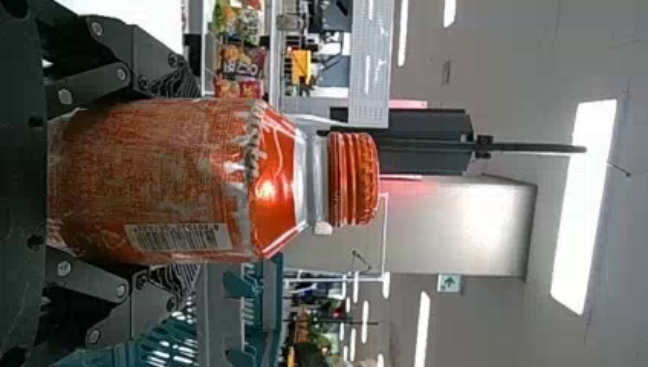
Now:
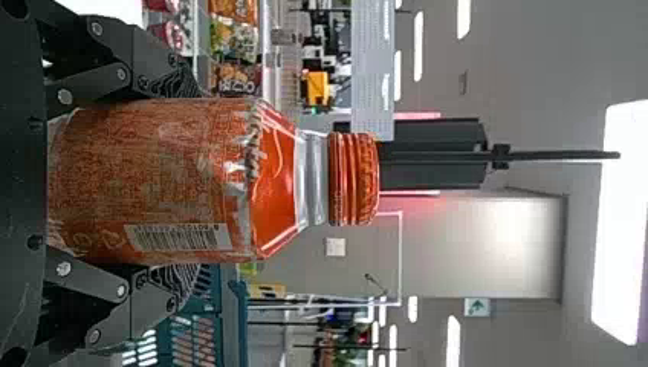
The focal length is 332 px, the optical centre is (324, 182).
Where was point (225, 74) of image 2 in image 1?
[230, 55]
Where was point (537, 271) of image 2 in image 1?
[505, 251]
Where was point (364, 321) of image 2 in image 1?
[337, 297]
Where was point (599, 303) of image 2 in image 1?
[557, 281]
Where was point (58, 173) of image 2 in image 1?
moved
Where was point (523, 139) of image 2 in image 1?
[500, 130]
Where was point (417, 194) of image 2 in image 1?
[402, 178]
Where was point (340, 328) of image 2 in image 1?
[313, 303]
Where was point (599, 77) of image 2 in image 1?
[573, 76]
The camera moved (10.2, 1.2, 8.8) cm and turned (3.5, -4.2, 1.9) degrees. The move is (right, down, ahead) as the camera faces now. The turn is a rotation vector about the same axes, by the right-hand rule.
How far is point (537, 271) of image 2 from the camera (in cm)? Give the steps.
Same point in image 1: (505, 251)
Lens distortion: small
Corrected for the turn = (505, 251) rotated by (-3.5, 4.2, -1.9) degrees = (544, 269)
Disparity in x = 544 - 537 = 7 px, too small to triangulate
Depth by eye ≈ 223.3 cm
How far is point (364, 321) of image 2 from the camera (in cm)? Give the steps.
Same point in image 1: (337, 297)
Lens distortion: small
Corrected for the turn = (337, 297) rotated by (-3.5, 4.2, -1.9) degrees = (366, 320)
Disparity in x = 366 - 364 = 2 px, too small to triangulate
Depth by eye ≈ 674.8 cm
